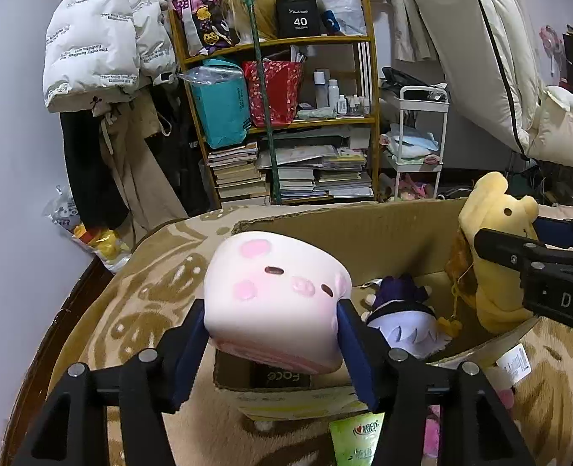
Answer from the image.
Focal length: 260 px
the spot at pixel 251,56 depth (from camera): 76.5cm
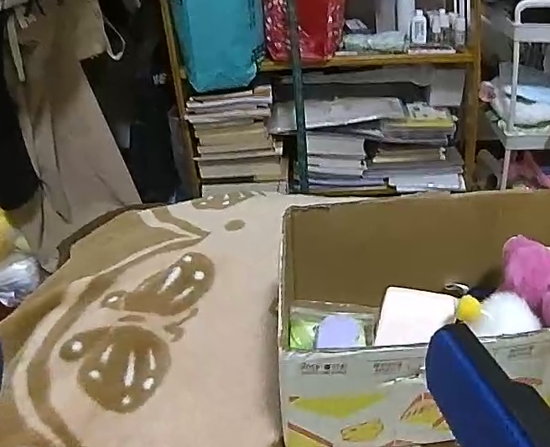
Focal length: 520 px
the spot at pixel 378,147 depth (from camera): 122.4cm
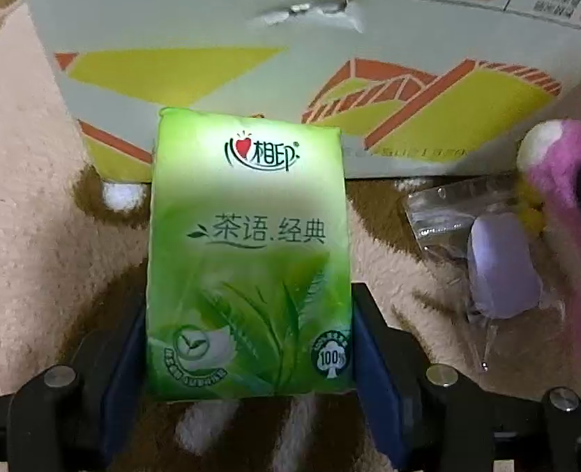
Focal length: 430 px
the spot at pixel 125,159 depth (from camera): 13.9cm
